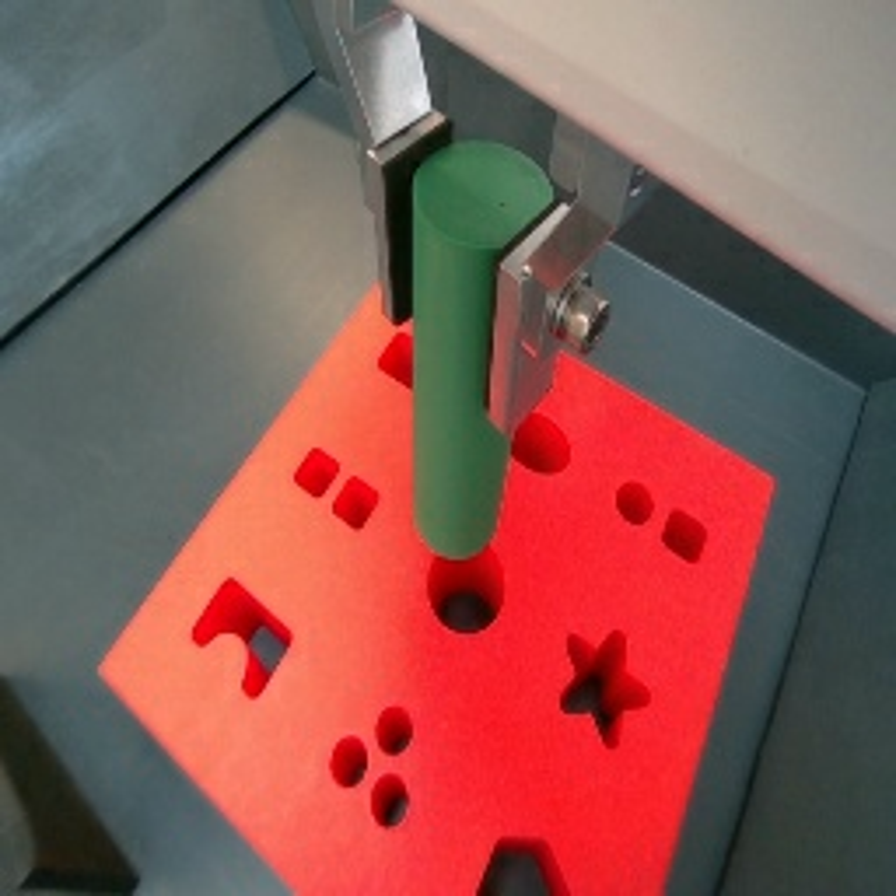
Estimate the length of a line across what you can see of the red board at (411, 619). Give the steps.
Physical span ≈ 24.0 cm
Endpoints: (187, 550), (711, 712)
Span in pixels = √((711 - 187)² + (712 - 550)²) = 548 px
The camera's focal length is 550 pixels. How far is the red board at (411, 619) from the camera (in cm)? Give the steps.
Depth = focal length × physical span / span in pixels = 550 × 24.0 / 548 = 24.1 cm
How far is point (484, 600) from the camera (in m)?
0.29
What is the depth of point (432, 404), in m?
0.16
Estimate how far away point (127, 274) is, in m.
0.41
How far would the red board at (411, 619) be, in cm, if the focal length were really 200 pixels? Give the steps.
Depth = focal length × physical span / span in pixels = 200 × 24.0 / 548 = 8.8 cm
